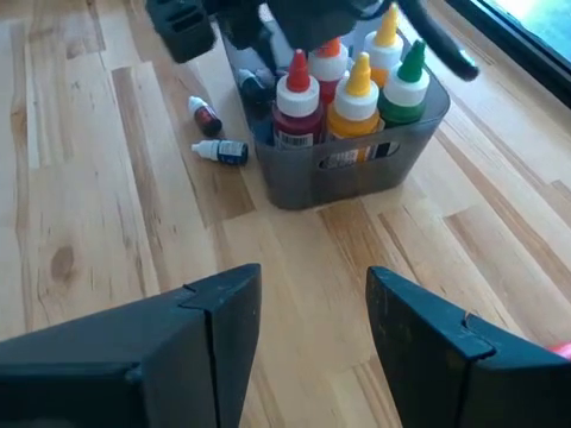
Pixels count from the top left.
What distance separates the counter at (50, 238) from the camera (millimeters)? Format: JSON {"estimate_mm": 301}
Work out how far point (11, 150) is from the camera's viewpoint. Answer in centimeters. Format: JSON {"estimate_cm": 35.2}
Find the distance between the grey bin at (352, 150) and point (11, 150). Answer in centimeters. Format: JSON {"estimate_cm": 31.5}
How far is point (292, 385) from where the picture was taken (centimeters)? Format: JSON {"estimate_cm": 24.2}
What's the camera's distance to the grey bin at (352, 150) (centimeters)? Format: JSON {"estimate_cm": 24.9}
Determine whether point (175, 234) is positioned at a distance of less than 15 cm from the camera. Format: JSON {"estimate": false}
